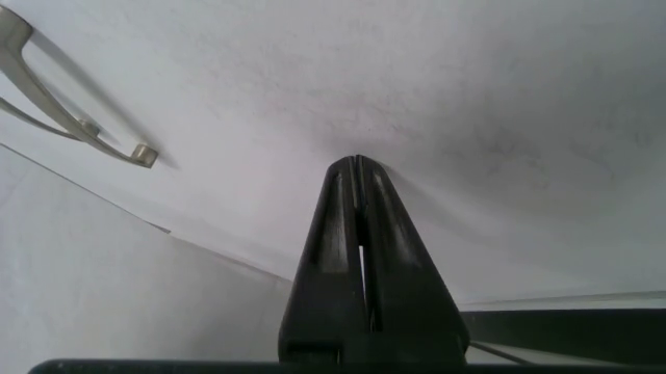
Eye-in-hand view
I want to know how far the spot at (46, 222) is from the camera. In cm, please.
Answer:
It's about 94.9 cm away.
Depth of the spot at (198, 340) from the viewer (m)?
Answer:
About 0.865 m from the camera.
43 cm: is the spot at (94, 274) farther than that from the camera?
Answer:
yes
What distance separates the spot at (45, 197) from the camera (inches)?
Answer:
I'd estimate 38.2 in.
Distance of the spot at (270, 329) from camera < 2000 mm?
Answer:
yes
